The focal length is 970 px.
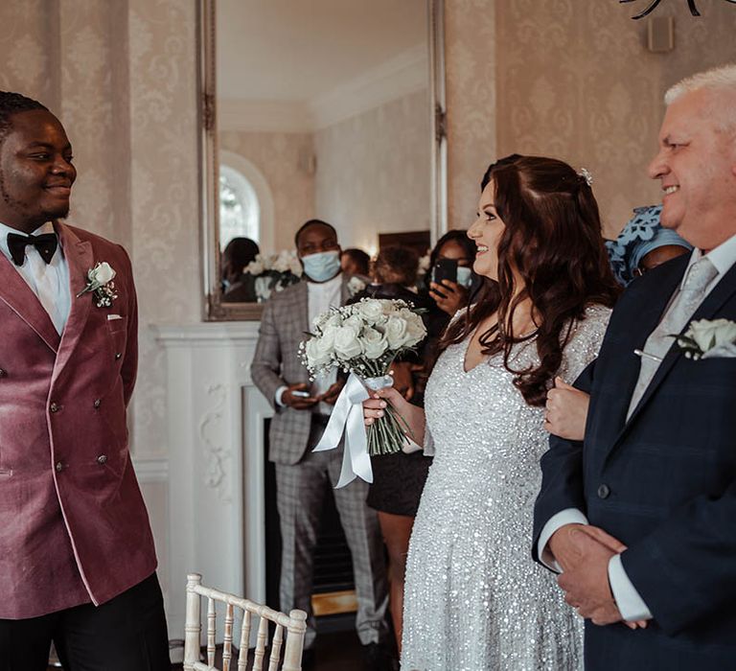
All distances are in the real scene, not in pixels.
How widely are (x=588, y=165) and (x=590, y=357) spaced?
3.34 meters

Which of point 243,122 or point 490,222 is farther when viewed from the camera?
point 243,122

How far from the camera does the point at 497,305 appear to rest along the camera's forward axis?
2271mm

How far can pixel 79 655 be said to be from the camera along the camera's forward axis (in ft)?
6.97

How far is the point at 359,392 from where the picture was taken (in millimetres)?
2344

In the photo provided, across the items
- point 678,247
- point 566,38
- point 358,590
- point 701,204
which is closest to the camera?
point 701,204

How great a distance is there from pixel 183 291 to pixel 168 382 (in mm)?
406

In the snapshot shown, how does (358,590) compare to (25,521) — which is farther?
(358,590)

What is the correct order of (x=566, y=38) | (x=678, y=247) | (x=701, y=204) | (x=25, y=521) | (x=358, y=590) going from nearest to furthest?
(x=701, y=204), (x=25, y=521), (x=678, y=247), (x=358, y=590), (x=566, y=38)

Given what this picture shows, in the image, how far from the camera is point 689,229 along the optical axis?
158 centimetres

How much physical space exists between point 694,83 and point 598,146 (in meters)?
3.71

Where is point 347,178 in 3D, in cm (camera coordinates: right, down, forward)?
(-10, -72, 450)

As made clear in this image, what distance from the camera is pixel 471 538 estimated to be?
6.76 feet

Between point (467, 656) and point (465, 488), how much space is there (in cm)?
35

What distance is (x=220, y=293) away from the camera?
4309mm

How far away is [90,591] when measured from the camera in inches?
81.6

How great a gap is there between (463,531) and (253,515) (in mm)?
2396

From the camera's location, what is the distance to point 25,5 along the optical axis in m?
4.32

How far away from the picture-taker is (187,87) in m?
4.20

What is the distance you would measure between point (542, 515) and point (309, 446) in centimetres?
240

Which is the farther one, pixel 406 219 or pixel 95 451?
pixel 406 219

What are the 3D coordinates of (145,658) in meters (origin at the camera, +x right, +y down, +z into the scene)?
(-0.49, 0.71, 2.14)

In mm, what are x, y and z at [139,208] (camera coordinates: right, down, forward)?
(-976, -542, 4160)
